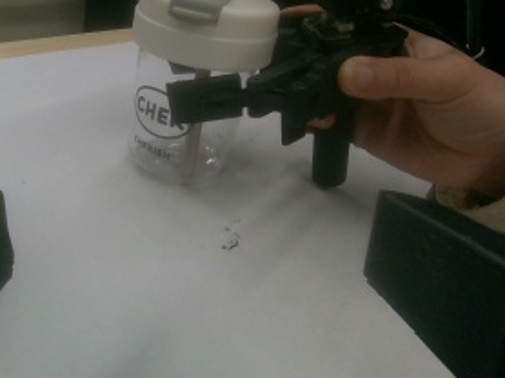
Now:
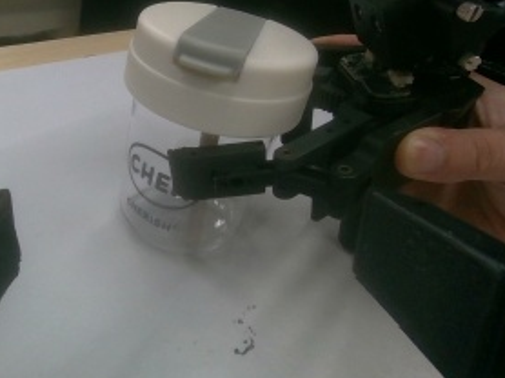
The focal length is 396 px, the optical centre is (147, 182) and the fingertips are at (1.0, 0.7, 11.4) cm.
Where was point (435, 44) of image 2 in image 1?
out of view
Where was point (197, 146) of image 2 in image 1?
[189, 79]
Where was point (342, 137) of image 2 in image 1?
[299, 68]
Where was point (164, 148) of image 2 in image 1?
[163, 84]
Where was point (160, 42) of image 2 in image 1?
out of view
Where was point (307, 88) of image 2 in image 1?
[273, 34]
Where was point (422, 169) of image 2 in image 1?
[357, 87]
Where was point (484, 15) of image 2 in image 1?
out of view
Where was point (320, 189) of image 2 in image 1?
[282, 105]
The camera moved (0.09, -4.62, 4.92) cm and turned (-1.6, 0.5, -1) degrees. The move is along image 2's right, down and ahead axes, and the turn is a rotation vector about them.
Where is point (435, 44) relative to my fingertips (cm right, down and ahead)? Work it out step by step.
Same point in image 1: out of view, so can't triangulate
Depth by eye ≈ 14.7 cm
Right of the camera = (x − centre x) × depth / focal length = (435 − 147) × 14.7 / 396 = 10.7 cm
Down from the camera = (y − centre y) × depth / focal length = (44 − 182) × 14.7 / 396 = -5.1 cm
Offset = (right, down, depth) − fingertips = (10.7, -5.1, 14.7) − (1.0, 0.7, 11.4) = (9.7, -5.8, 3.3) cm
If I closed now, would that point be between the fingertips? no
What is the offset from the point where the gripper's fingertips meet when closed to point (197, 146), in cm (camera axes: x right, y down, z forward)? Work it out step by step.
Same point in image 1: (189, 79)
Lens distortion: small
With the camera's turn undone = (189, 79) rotated by (1.6, -0.5, 1) degrees = (188, 68)
Disparity in y = 68 − 146 = -78 px
Pixels from centre = 68 − 182 = -114 px
Depth = (focal length × move down − pixels from centre × move ahead) / disparity = (396 × (-4.62) − (-114) × 4.92) / (-78) = (-1829.52 − (-560.88)) / (-78) = -1268.64 / (-78) = 16.3 cm
Right of the camera = (x − centre x) × depth / focal length = (197 − 147) × 16.3 / 396 = 2.1 cm
Down from the camera = (y − centre y) × depth / focal length = (146 − 182) × 16.3 / 396 = -1.5 cm
Offset = (right, down, depth) − fingertips = (2.1, -1.5, 16.3) − (1.0, 0.7, 11.4) = (1.1, -2.2, 4.9) cm
If I closed now, would that point be between the fingertips? no
